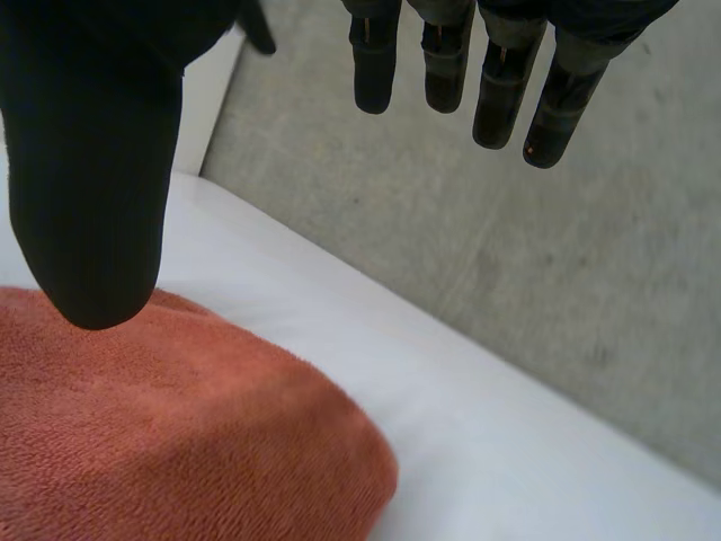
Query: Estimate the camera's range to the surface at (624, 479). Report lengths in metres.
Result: 0.462 m
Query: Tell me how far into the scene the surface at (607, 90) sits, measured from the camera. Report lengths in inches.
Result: 21.9 in
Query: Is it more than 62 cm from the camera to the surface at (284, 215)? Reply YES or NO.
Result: YES
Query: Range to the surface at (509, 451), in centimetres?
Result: 42.1 cm
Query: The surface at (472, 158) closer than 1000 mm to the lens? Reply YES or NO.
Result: YES
